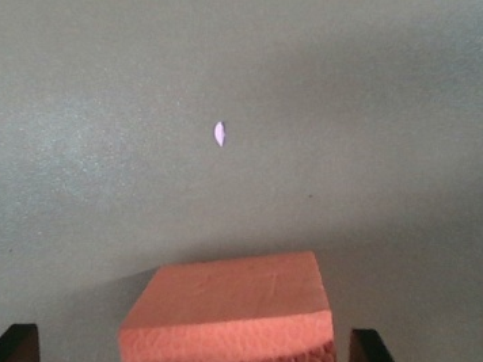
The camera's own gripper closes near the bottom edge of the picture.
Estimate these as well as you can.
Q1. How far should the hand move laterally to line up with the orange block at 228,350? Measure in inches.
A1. Roughly 0.4 inches to the right for the orange block at 228,350.

